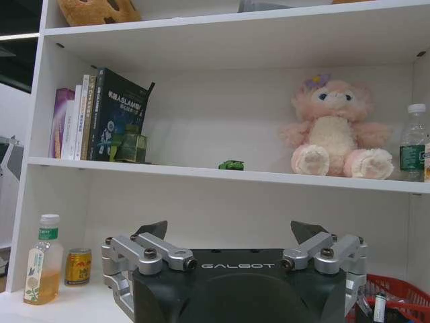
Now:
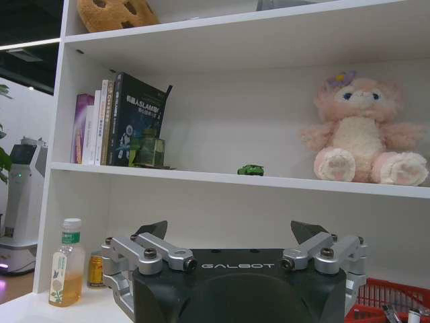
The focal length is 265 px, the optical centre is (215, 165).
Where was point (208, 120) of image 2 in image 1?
[190, 118]
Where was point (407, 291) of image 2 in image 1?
[375, 281]
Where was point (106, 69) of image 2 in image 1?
[87, 64]
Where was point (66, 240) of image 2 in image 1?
[43, 236]
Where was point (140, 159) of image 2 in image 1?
[122, 155]
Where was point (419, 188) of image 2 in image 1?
[385, 181]
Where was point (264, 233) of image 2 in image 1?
[244, 229]
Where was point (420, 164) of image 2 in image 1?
[386, 160]
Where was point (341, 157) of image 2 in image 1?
[316, 153]
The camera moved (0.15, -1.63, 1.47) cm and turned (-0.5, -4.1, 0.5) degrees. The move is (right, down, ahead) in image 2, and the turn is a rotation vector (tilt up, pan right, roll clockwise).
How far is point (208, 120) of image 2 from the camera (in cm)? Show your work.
In image 1: (190, 118)
Lens distortion: small
With the camera's turn undone = (190, 118) rotated by (0.5, 4.1, -0.5) degrees = (209, 116)
Parallax in y = 116 - 120 = -4 px, too small to triangulate
Estimated depth ≈ 82.6 cm
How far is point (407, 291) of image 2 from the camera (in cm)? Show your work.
In image 1: (375, 281)
Lens distortion: small
With the camera's turn undone = (375, 281) rotated by (0.5, 4.1, -0.5) degrees = (402, 282)
Parallax in y = 282 - 291 = -9 px, too small to triangulate
Estimated depth ≈ 61.8 cm
